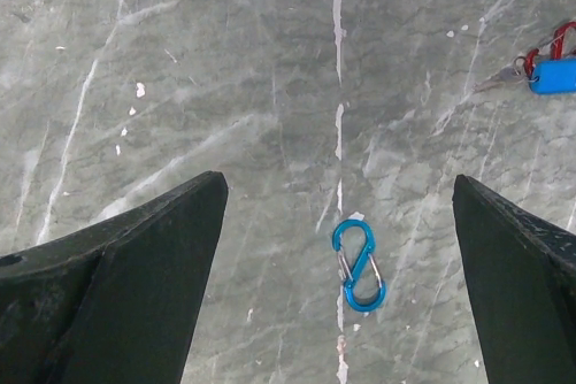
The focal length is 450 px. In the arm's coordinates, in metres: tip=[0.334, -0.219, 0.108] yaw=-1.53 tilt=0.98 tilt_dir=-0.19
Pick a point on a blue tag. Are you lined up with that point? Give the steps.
Blue tag: pixel (570, 75)
Spot straight below the gripper: (303, 177)
Offset right in the picture ≈ 0.166 m
Offset up in the picture ≈ 0.063 m
Picture right, in the arm's axes = (cos(yaw), sin(yaw)) = (cos(-1.53), sin(-1.53)) = (0.041, -0.999)
Picture up, in the arm's axes = (-sin(yaw), cos(yaw)) = (0.999, 0.041)
Move = offset right · picture right + offset up · picture up = 0.166 · (0.041, -0.999) + 0.063 · (0.999, 0.041) = (0.070, -0.163) m
New position = tip + move = (0.334, -0.219) + (0.070, -0.163) = (0.404, -0.382) m
Length of the move = √(0.070² + (-0.163)²) = 0.177 m
Lined up (within 0.02 m)? 0.177 ≥ 0.02, so no
